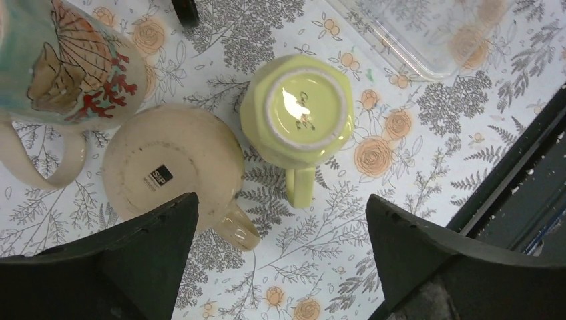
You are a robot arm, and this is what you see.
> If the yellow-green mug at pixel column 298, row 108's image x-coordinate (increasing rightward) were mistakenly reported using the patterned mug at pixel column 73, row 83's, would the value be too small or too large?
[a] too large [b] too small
[b] too small
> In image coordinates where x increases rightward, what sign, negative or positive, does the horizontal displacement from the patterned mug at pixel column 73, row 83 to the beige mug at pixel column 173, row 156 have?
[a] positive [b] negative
[a] positive
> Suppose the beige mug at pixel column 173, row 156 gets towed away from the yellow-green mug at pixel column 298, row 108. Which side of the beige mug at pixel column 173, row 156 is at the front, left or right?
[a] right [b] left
[b] left
